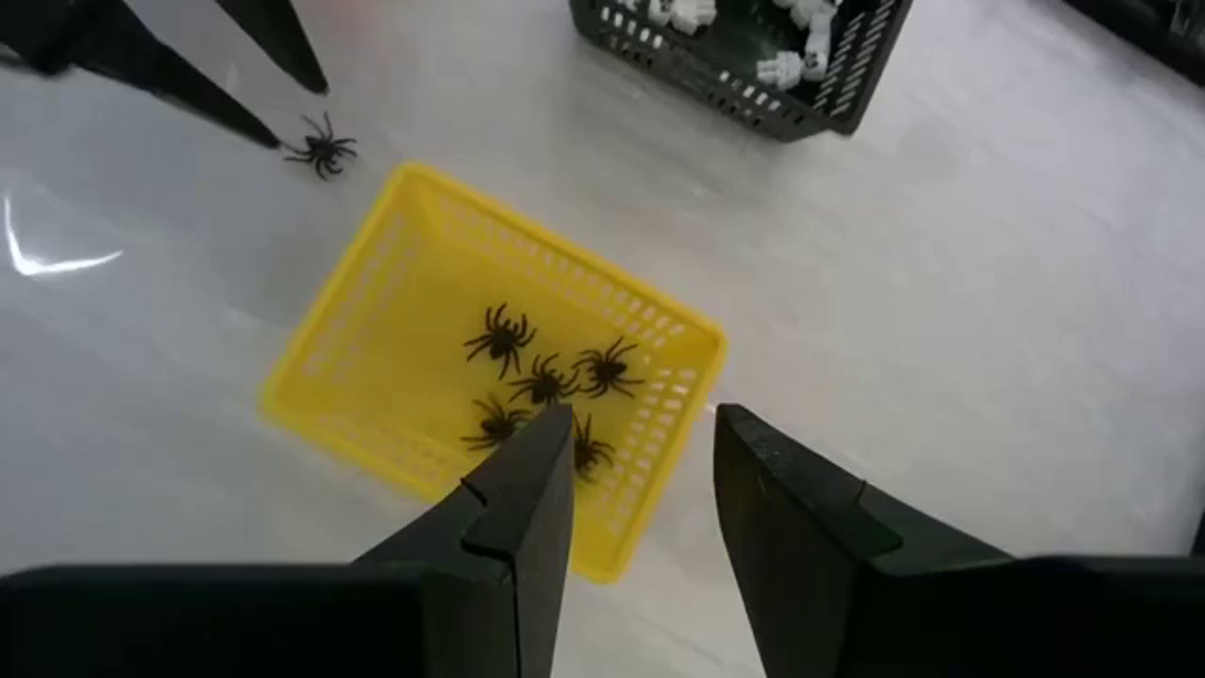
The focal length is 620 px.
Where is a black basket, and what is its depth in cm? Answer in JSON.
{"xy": [705, 63], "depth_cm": 27.9}
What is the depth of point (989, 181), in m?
0.347
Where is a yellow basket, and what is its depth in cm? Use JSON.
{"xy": [373, 387], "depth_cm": 28.2}
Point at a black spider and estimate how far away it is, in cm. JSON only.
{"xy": [503, 338], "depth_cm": 29.3}
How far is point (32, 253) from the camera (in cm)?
27.3
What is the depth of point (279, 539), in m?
0.273
